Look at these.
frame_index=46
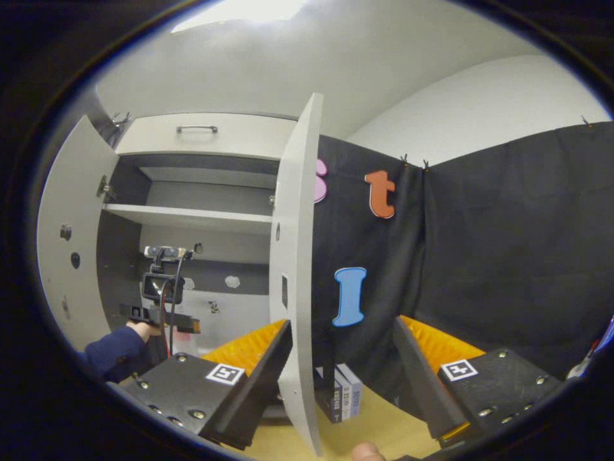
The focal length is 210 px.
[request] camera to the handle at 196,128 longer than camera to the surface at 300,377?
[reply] yep
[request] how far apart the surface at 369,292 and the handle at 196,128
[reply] about 0.972 m
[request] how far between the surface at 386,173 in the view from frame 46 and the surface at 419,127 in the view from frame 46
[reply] about 0.626 m
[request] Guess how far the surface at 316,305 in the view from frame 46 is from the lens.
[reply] about 0.808 m
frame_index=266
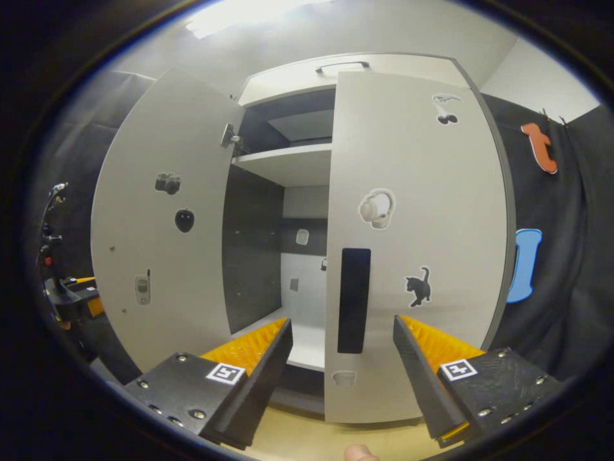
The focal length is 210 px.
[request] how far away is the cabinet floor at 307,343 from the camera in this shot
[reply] about 0.401 m
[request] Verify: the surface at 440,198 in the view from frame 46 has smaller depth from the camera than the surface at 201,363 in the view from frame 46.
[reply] nope
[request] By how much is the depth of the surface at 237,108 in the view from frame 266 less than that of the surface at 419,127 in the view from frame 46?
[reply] 0.733 m
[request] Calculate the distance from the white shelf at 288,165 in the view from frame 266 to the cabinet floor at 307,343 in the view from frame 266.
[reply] about 0.453 m
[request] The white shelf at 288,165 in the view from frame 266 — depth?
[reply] about 0.423 m
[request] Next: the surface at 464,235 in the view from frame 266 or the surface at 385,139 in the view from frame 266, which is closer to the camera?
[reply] the surface at 464,235 in the view from frame 266
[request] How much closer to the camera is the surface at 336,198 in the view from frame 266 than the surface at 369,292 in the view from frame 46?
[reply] 0.626 m
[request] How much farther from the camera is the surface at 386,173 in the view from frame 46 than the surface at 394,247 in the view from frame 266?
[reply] 0.730 m
